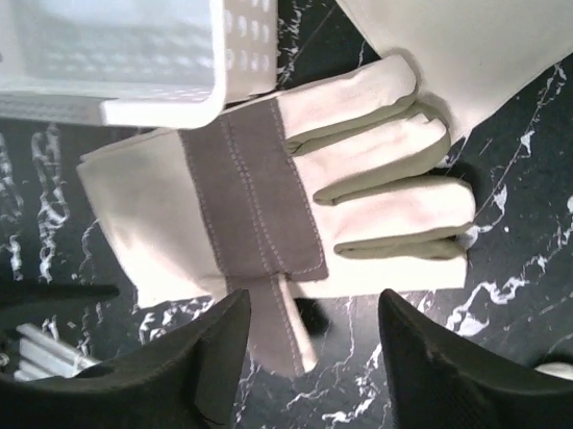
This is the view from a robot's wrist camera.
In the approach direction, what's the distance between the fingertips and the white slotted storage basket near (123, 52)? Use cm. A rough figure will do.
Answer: 18
